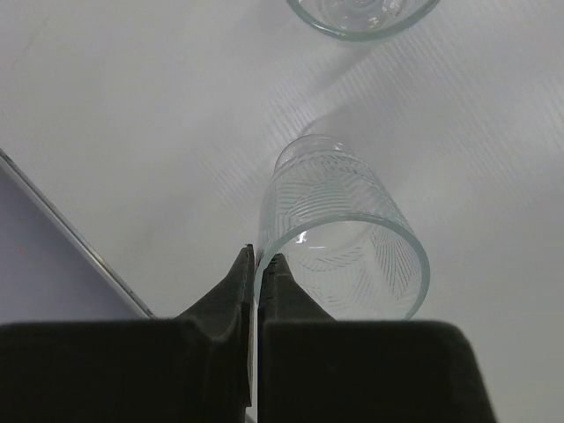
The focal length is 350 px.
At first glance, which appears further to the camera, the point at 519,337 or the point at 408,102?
the point at 519,337

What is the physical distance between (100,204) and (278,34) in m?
0.221

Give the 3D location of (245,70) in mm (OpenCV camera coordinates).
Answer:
(-28, -104, 248)

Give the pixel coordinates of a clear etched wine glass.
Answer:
[339,236]

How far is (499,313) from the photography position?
0.283m

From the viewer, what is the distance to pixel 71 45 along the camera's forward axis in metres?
0.266

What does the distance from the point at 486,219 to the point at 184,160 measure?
9.46 inches

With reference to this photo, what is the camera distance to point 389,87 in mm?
233

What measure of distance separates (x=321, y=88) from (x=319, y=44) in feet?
0.093

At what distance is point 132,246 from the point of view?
33.3 cm

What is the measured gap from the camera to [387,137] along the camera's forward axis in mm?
246

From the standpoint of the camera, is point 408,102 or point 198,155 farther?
point 198,155

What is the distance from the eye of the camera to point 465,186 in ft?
0.815

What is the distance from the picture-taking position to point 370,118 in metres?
0.243

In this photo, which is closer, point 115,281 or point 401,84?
point 401,84

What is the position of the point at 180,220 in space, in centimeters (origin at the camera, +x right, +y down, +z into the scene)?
(-9.4, 0.5, 31.0)

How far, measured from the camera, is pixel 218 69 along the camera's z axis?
0.251 m
